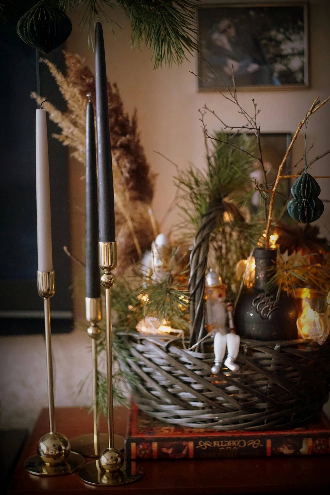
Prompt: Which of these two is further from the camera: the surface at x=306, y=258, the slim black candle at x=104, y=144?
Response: the surface at x=306, y=258

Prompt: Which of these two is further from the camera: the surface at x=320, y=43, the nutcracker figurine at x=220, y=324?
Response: the surface at x=320, y=43

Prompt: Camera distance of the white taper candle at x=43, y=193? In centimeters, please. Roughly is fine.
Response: roughly 90 cm

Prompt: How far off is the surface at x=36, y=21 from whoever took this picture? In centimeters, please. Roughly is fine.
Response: roughly 90 cm

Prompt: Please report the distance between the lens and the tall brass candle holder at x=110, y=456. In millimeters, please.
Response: roughly 897 mm

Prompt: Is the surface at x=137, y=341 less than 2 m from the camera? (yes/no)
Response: yes

